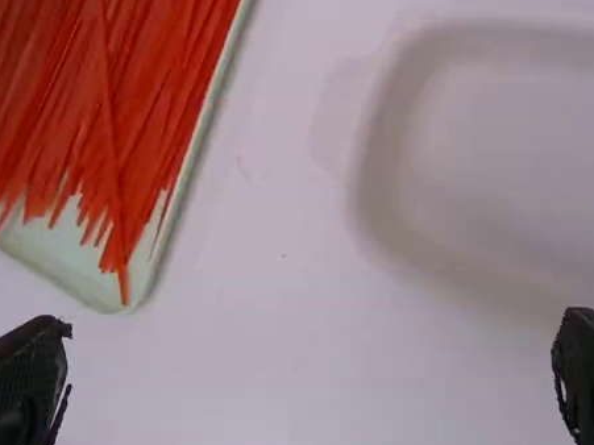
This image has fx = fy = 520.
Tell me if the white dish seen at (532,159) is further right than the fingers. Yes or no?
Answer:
Yes
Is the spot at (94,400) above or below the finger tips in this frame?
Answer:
Below
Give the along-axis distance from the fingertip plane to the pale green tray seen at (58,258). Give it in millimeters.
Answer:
Approximately 233 mm
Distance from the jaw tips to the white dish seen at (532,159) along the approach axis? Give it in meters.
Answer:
Approximately 0.170 m
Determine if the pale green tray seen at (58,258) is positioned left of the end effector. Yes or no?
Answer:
Yes
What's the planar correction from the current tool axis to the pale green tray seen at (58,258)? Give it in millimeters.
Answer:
185 mm to the left, 161 mm down
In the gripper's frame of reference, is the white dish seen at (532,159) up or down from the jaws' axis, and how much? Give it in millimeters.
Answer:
48 mm down
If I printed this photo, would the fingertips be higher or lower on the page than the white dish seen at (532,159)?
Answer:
Lower
